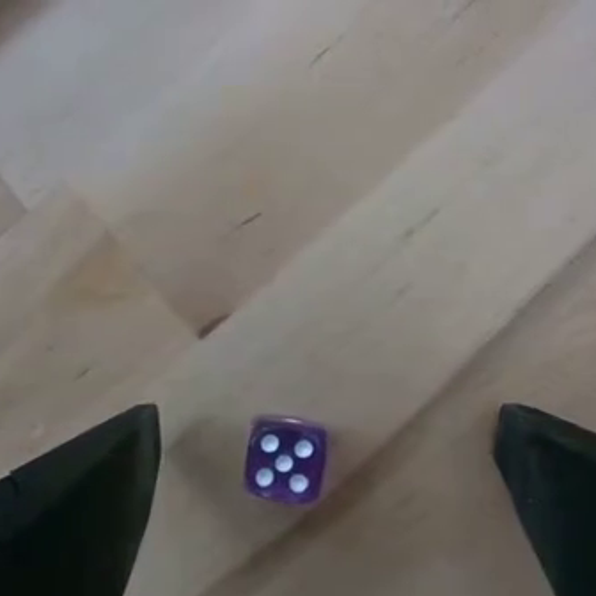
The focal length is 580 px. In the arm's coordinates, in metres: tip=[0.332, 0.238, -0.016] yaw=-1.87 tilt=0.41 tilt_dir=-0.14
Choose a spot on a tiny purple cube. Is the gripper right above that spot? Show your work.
Tiny purple cube: at (284, 472)
Where the gripper would land: (336, 425)
Error right in the picture ≈ -0.009 m
Error up in the picture ≈ -0.006 m
Picture right, in the arm's axes = (cos(yaw), sin(yaw)) = (cos(-1.87), sin(-1.87)) = (-0.295, -0.956)
Picture up, in the arm's axes = (-sin(yaw), cos(yaw)) = (0.956, -0.295)
Move = error right · picture right + error up · picture up = -0.009 · (-0.295, -0.956) + (-0.006) · (0.956, -0.295) = (-0.003, 0.010) m
Target = tip + move = (0.332, 0.238) + (-0.003, 0.010) = (0.329, 0.248) m
Distance to move = √((-0.003)² + 0.010²) = 0.010 m
Lined up (within 0.02 m)? 0.010 < 0.02, so yes
